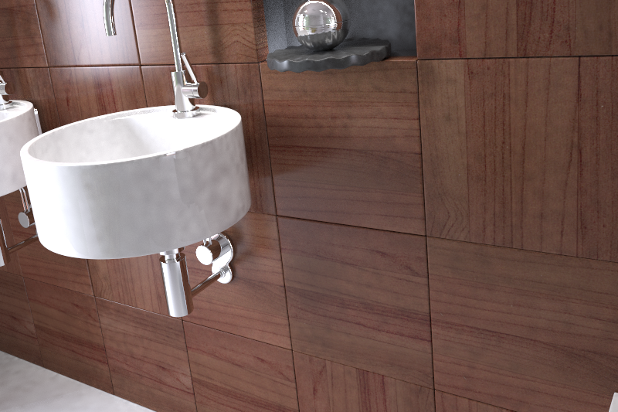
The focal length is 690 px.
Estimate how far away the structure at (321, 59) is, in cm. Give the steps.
Edge pixels: (267, 64), (390, 48)
True size ≈ 22.3 cm
Size in the image = sqrt((390 - 267)^2 + (64 - 48)^2) = 124 px
Depth = focal length * true size / size in the image = 690 * 22.3 / 124 = 124.1 cm
